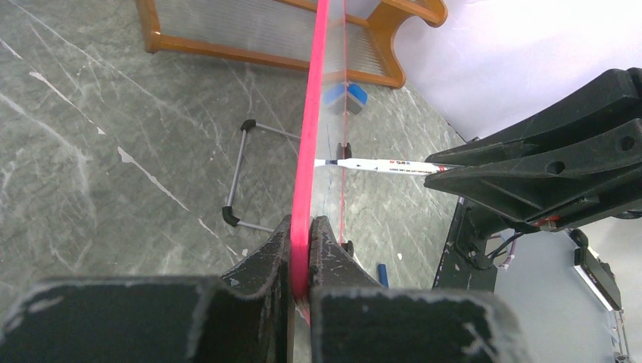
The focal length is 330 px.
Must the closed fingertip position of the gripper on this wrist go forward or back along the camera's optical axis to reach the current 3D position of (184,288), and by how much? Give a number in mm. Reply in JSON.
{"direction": "back", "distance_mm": 114}

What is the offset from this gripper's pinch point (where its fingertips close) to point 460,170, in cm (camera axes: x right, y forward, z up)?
(10.4, 7.7, 2.7)

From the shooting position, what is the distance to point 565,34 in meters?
0.624

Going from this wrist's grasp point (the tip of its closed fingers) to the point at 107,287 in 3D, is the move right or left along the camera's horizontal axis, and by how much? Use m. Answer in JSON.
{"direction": "left", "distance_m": 0.017}

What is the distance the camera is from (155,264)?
1.028ft

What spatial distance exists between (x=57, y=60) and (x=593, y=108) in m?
0.480

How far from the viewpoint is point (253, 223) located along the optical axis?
0.388 metres

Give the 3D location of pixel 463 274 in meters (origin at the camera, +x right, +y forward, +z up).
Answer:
(0.244, 0.551, -0.155)

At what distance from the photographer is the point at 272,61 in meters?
0.511

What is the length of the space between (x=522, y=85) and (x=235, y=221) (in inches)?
27.17

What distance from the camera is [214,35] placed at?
0.490m

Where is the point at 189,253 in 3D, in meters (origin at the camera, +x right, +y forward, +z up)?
(-0.134, 0.334, -0.072)

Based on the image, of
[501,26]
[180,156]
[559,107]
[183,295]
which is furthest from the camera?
[501,26]

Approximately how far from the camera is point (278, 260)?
9.4 cm

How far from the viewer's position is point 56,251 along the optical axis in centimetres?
27.7

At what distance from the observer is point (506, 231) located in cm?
65.5

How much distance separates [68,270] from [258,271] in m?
0.280

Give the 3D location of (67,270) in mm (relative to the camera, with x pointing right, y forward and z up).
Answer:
(-215, 275, -74)

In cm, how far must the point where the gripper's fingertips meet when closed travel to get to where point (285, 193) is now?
28.7

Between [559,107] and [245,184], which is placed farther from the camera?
[245,184]

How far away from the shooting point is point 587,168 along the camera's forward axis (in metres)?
0.181

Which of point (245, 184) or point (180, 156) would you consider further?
point (245, 184)

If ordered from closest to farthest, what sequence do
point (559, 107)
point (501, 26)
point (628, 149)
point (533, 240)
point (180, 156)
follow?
point (628, 149), point (559, 107), point (180, 156), point (501, 26), point (533, 240)

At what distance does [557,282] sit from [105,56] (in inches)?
36.78

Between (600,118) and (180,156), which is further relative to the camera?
(180,156)

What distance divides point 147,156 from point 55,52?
15.1 centimetres

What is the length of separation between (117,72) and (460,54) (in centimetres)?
67.9
